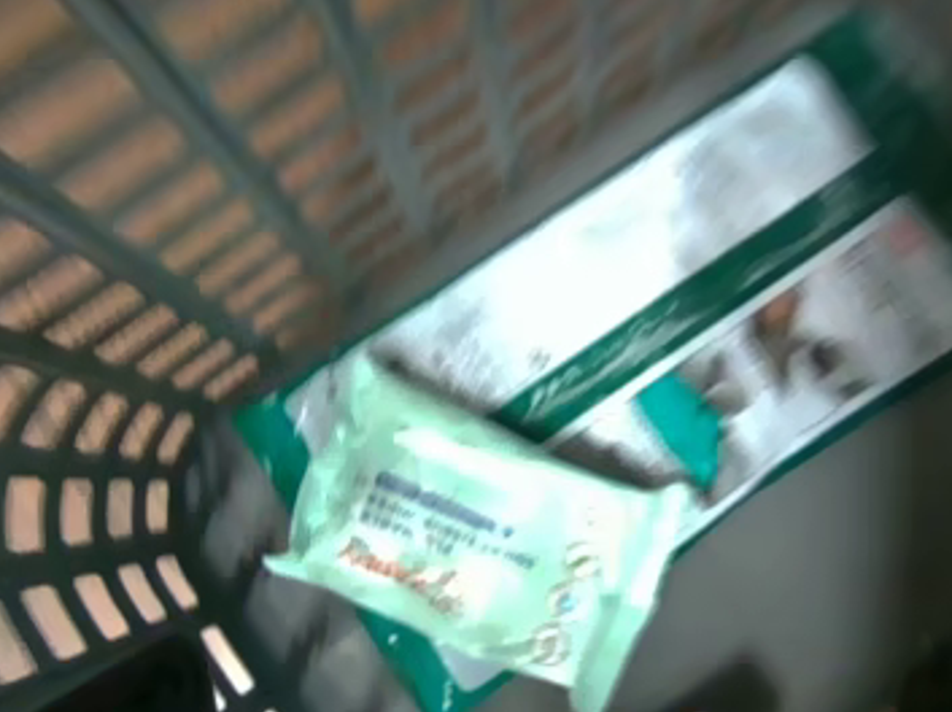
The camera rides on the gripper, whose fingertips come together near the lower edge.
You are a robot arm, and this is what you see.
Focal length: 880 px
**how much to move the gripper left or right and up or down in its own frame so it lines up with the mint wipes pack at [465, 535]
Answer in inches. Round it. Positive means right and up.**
(-1, -4)

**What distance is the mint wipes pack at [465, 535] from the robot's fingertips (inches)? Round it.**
8

